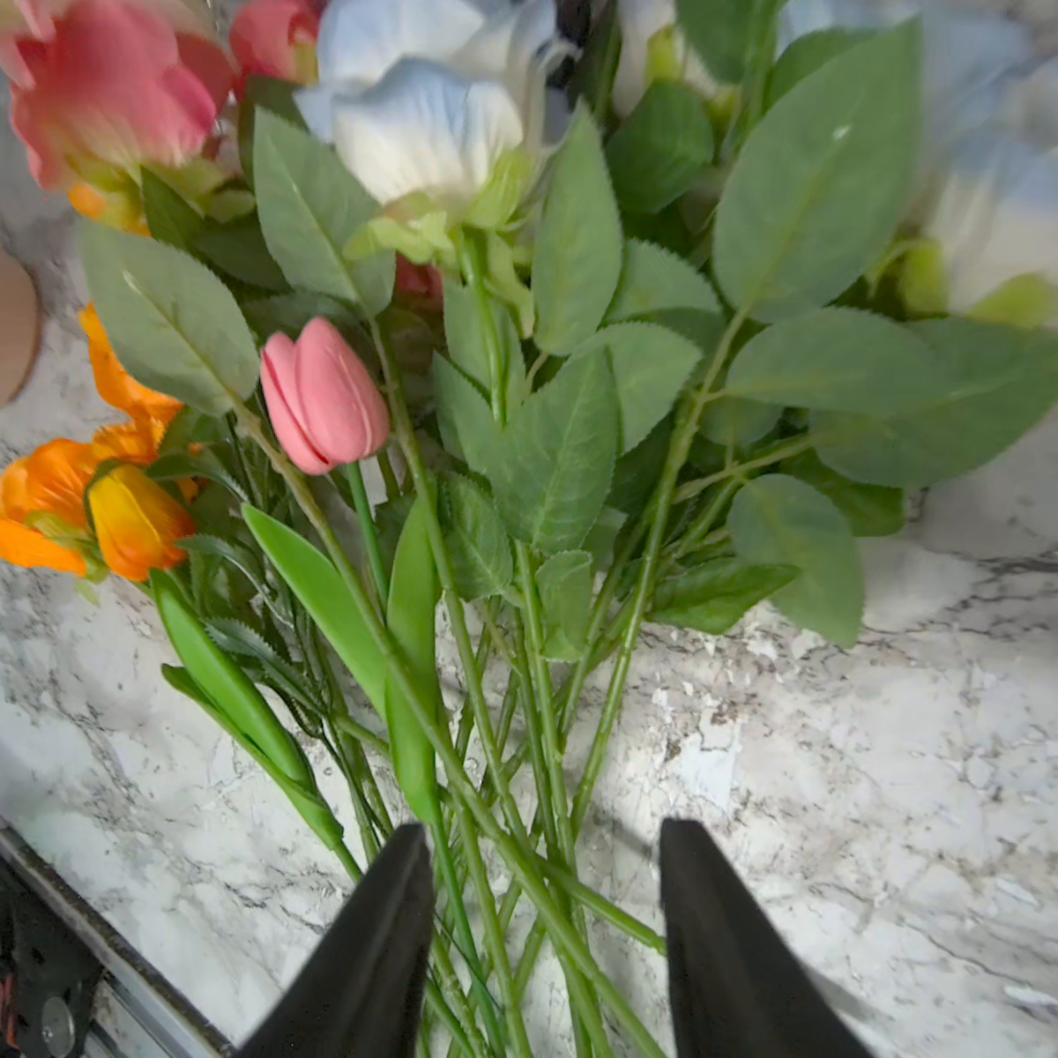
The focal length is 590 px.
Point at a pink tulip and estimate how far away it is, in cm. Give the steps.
Position in the image: (322, 394)
Opposite edges: (269, 416), (369, 377)
Size in the image = sqrt((369 - 269)^2 + (416 - 377)^2) = 107 px
Actual size: about 3.2 cm
Distance = focal length * actual size / size in the image = 590 * 3.2 / 107 = 17.6 cm
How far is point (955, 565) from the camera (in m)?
0.18
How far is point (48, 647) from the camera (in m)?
0.39
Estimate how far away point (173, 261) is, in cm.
16.8
